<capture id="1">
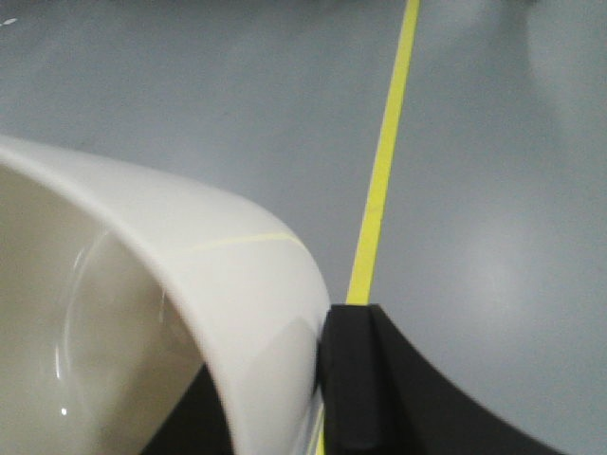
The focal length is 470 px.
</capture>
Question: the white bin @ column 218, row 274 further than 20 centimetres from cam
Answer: no

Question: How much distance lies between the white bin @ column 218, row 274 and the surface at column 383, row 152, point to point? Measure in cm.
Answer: Roughly 155 centimetres.

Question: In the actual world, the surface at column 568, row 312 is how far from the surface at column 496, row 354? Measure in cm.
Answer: It's about 22 centimetres.

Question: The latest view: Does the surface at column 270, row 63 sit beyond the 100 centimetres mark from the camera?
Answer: yes

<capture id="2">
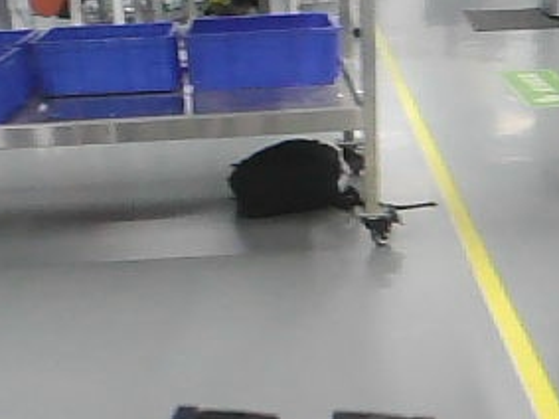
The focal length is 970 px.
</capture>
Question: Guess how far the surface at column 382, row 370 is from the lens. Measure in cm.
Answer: Maybe 205 centimetres.

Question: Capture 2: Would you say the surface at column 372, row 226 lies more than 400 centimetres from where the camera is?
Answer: no

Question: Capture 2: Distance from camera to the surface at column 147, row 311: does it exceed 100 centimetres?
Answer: yes

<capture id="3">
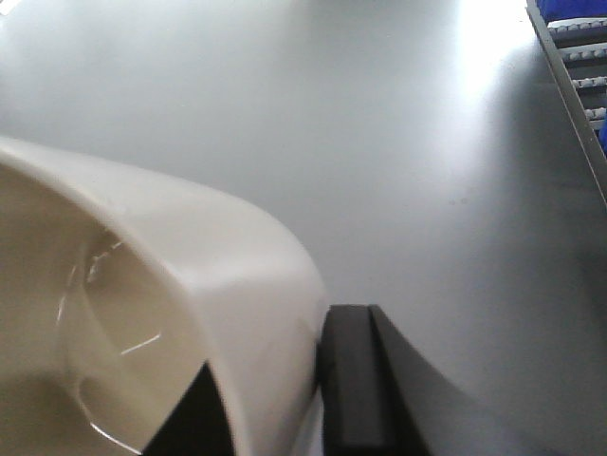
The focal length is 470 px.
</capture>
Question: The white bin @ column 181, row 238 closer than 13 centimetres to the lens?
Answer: yes

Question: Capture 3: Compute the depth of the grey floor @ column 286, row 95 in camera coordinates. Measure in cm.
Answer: 183 centimetres.

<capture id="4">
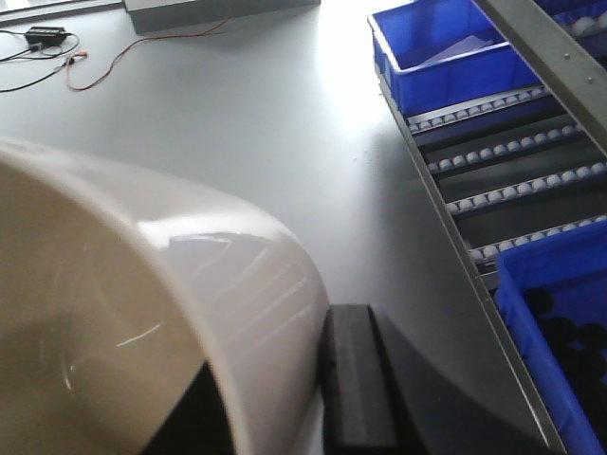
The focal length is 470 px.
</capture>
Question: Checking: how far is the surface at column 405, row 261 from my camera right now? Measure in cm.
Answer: It's roughly 123 centimetres from the lens.

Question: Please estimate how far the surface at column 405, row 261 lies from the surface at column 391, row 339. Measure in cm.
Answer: The distance is about 116 centimetres.

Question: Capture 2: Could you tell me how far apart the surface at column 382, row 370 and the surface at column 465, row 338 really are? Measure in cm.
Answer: roughly 24 centimetres

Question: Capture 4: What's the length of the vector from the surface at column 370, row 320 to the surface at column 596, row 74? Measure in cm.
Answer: 66 centimetres or so.

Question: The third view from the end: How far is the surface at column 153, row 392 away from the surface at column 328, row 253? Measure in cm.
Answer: approx 82 centimetres

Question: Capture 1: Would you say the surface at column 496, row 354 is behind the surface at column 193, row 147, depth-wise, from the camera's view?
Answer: no

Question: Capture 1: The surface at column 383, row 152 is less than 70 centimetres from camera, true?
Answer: no

